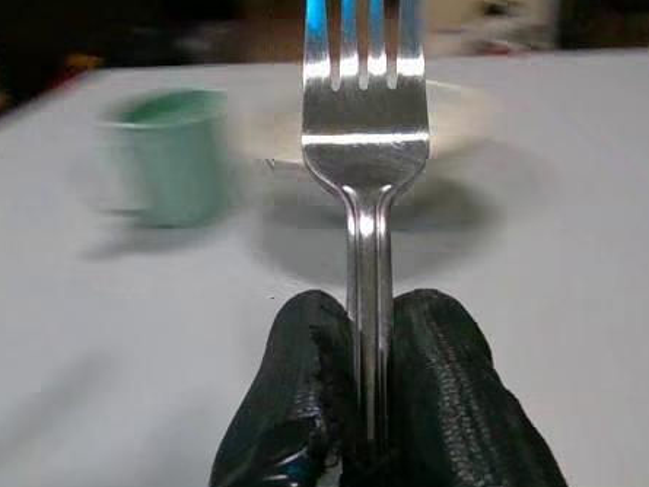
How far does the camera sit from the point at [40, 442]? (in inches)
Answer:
10.0 in
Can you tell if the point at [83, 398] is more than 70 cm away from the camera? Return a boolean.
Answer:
false
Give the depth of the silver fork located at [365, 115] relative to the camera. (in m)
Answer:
0.121 m
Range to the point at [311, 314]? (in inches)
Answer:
3.4 in
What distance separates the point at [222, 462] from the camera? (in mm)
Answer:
64 mm
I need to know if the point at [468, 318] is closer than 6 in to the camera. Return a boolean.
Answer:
true
